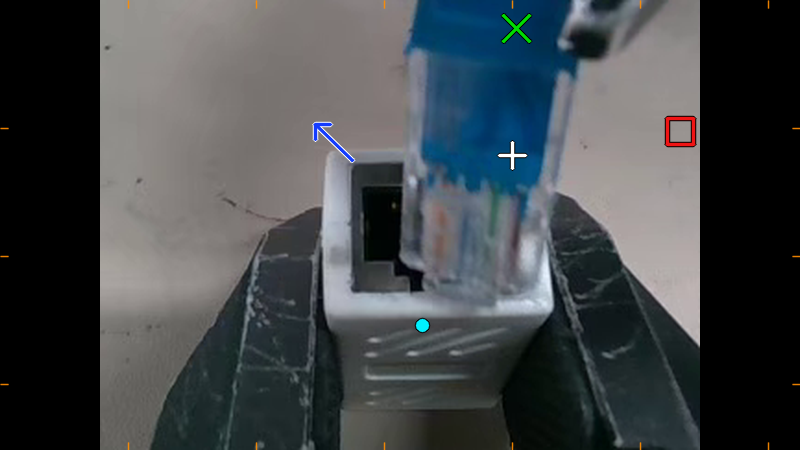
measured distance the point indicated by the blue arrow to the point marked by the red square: 5.9 cm.
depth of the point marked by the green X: 5.9 cm.
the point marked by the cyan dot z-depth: 7.1 cm.
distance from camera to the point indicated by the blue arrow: 11.6 cm.
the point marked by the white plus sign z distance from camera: 6.2 cm.
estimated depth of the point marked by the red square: 12.0 cm.
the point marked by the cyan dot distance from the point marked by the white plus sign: 2.0 cm.
